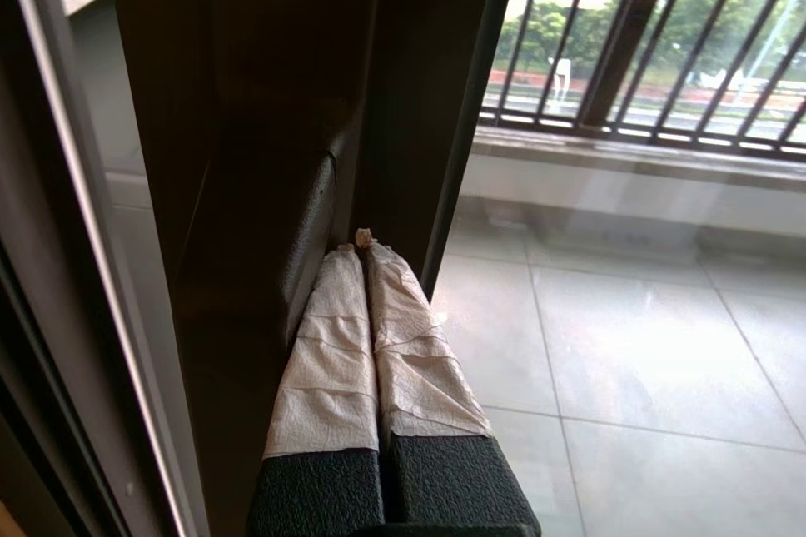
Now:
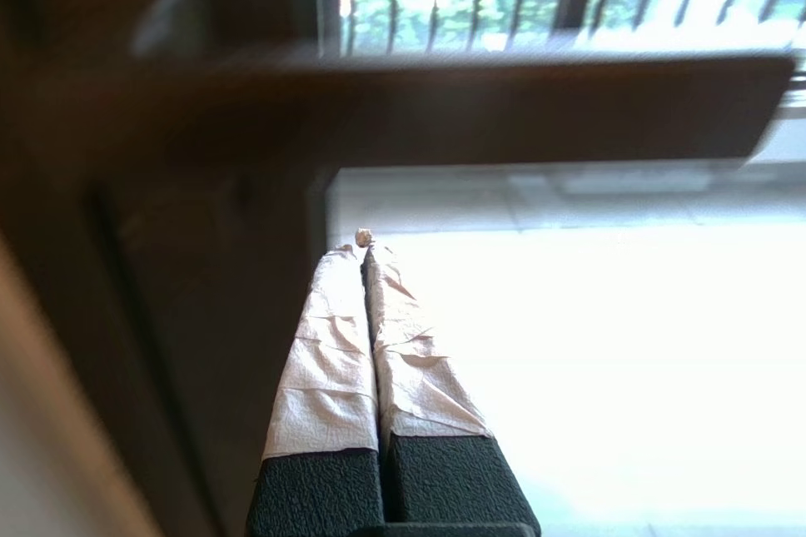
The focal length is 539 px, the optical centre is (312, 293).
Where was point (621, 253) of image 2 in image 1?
[672, 315]
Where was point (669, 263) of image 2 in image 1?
[722, 337]
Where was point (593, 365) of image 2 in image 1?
[611, 424]
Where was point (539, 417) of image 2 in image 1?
[541, 464]
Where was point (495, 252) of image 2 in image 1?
[539, 287]
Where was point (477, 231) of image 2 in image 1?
[526, 261]
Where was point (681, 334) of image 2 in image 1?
[715, 413]
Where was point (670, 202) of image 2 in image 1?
[741, 273]
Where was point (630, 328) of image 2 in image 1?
[661, 395]
